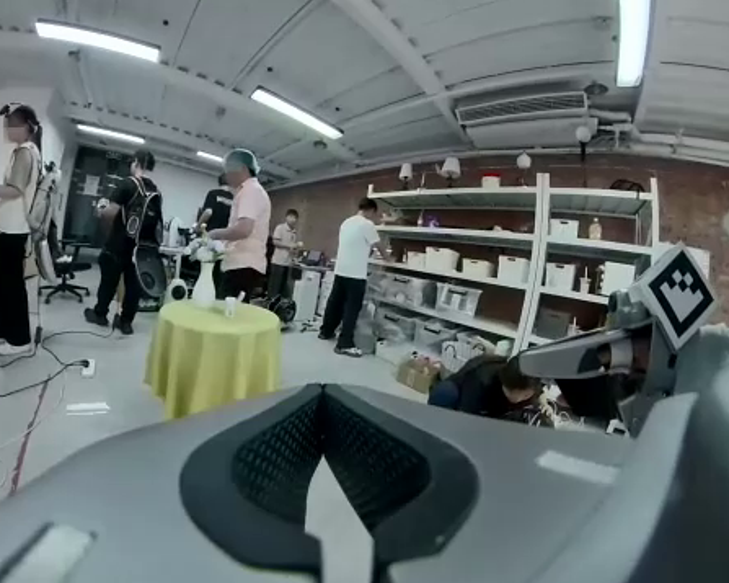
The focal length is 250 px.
Where in the image do you see a round table, and how far from the camera (in m)?
(216, 356), 0.7 metres
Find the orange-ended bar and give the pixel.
I can't spot any orange-ended bar.
